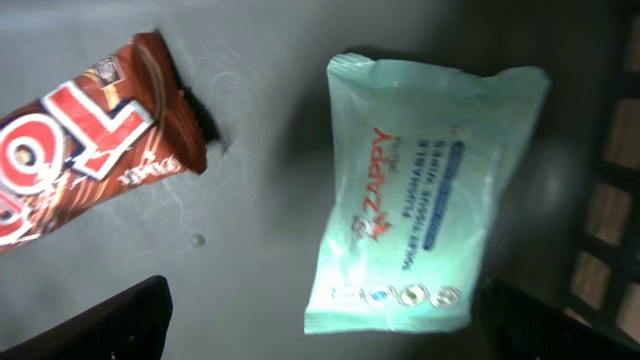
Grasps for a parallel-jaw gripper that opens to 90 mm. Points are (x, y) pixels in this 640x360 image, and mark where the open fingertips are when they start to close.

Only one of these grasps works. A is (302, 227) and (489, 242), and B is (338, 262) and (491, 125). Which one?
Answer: A

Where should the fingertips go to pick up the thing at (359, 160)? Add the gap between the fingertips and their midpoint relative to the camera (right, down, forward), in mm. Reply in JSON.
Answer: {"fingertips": [[303, 210], [496, 223]], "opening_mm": 90, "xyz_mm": [37, 17, 146]}

